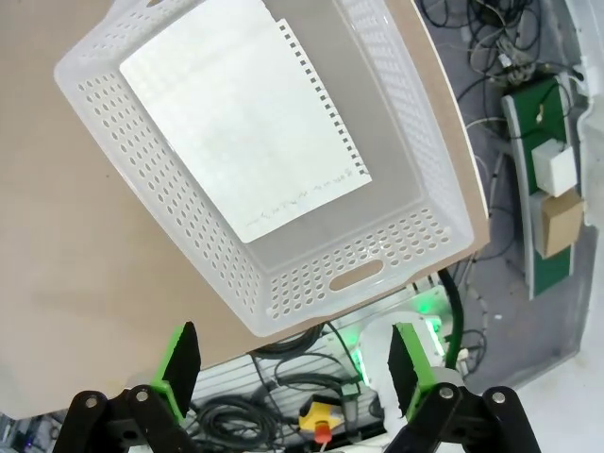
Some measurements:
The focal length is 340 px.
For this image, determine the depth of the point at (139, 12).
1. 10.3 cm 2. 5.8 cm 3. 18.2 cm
3. 18.2 cm
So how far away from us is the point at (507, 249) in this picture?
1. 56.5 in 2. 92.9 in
1. 56.5 in
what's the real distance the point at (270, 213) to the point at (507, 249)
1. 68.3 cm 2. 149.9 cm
2. 149.9 cm
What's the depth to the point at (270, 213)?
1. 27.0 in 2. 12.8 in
2. 12.8 in
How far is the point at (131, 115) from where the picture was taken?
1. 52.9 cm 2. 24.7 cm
2. 24.7 cm
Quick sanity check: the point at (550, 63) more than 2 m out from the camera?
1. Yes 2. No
2. No
